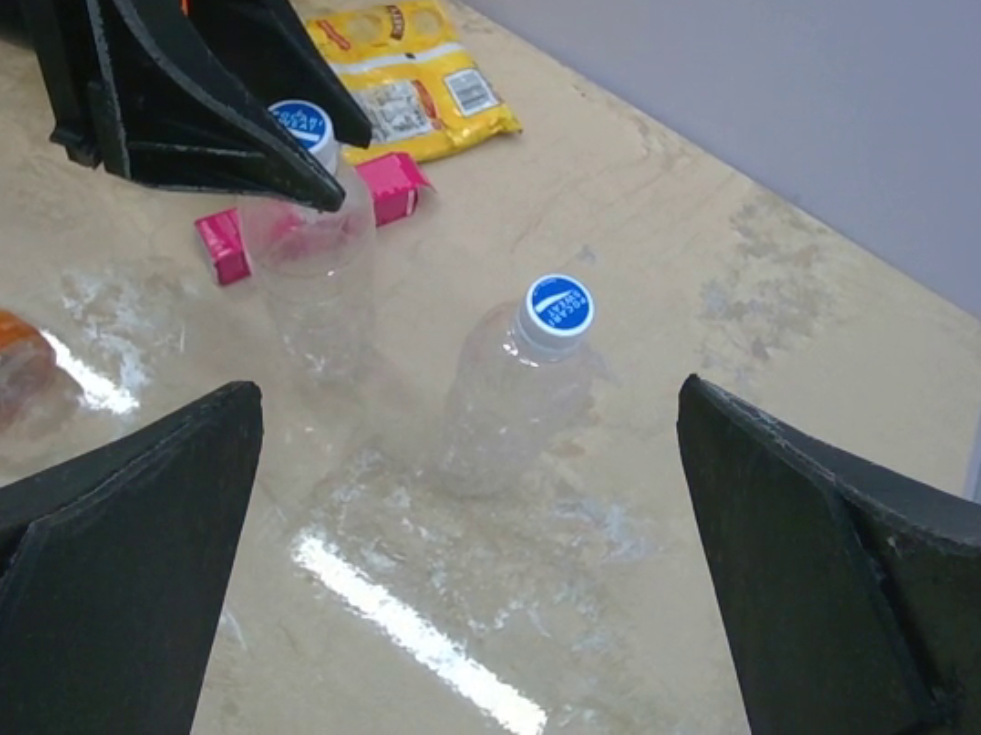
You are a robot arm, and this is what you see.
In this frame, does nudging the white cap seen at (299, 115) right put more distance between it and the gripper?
no
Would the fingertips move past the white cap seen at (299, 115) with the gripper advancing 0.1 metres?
no
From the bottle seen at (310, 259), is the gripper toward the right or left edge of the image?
right
